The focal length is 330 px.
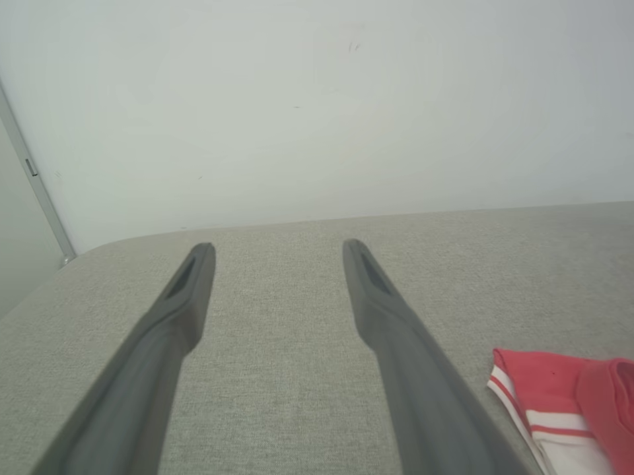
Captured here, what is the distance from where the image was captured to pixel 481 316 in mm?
298

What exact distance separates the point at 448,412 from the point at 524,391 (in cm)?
20.7

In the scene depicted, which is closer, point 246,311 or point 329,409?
point 329,409

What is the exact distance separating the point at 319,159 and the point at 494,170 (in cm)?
35.4

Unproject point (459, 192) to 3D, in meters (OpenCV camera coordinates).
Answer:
(0.297, -0.093, 0.689)

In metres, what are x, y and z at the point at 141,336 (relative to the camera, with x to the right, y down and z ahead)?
(-0.039, 0.022, 0.069)

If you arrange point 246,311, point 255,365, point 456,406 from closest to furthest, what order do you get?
point 456,406 < point 255,365 < point 246,311

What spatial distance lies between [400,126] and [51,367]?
2.067 ft

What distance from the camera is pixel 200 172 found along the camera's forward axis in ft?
2.17

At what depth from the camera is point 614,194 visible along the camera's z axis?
696 mm

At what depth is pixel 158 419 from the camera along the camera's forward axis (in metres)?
0.07

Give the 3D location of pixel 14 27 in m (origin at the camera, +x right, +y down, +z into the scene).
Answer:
(-0.556, -0.388, 0.518)

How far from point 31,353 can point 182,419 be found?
19.9 centimetres

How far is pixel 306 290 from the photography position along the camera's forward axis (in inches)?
13.67

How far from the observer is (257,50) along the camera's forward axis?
21.98 inches

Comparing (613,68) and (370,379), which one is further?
(613,68)

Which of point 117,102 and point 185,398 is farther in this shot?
point 117,102

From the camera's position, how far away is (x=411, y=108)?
610mm

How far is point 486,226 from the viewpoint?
0.45 m

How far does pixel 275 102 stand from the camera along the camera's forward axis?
60.1cm

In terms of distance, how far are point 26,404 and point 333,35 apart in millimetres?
638

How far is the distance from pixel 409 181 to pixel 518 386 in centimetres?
50.7

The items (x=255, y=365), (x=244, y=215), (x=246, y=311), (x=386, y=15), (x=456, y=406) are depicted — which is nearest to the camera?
(x=456, y=406)
